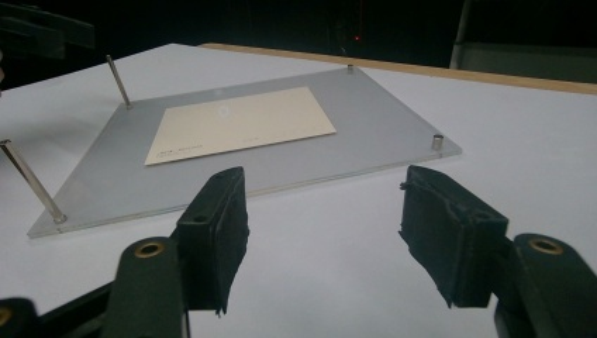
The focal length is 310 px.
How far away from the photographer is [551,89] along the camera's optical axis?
0.38 meters

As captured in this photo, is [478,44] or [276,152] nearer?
[276,152]

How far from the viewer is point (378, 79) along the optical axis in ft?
1.38

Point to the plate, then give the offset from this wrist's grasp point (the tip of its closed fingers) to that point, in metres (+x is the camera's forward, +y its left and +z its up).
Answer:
[106, 185], offset (0.147, 0.172, -0.007)

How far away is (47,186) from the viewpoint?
0.27 metres

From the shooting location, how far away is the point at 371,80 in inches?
16.46

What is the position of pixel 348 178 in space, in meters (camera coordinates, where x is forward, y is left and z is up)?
(0.243, -0.040, -0.007)

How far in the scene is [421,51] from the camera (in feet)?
5.37

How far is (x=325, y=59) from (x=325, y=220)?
440 mm

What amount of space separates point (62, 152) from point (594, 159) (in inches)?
19.06

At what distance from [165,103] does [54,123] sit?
135 mm

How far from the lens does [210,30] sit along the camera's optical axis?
135.8 centimetres

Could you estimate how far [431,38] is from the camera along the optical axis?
157.3 cm

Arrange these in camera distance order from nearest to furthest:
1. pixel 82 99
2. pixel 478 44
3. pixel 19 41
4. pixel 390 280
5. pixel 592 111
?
pixel 390 280
pixel 19 41
pixel 592 111
pixel 82 99
pixel 478 44

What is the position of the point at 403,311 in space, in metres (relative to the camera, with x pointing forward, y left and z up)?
(0.151, -0.052, -0.071)

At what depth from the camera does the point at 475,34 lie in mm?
1489

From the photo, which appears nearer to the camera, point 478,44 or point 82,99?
point 82,99

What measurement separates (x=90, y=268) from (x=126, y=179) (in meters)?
0.09
